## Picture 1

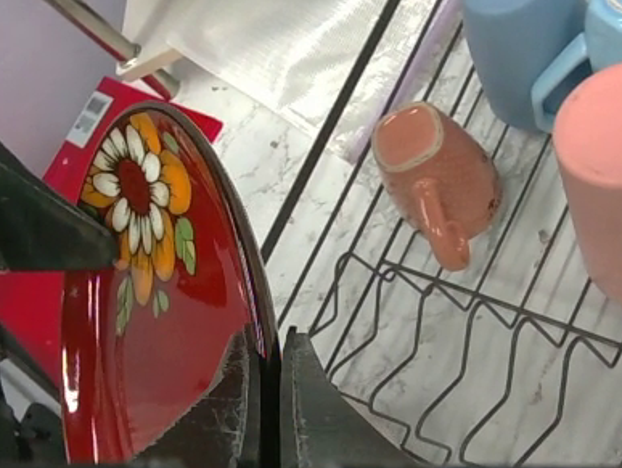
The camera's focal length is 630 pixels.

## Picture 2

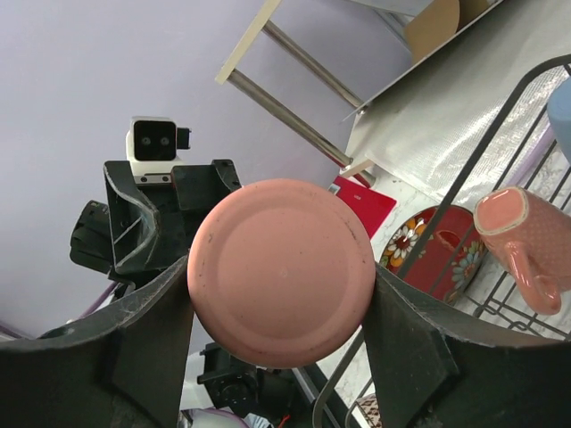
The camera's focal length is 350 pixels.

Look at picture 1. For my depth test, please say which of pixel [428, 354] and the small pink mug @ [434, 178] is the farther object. Pixel [428, 354].
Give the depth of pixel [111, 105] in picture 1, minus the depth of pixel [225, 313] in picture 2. 25.2 inches.
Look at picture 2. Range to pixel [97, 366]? 2.4 inches.
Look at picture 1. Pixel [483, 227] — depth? 16.3 inches.
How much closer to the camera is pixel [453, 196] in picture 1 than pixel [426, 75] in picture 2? 8.2 inches.
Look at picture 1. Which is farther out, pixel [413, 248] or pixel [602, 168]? Pixel [413, 248].
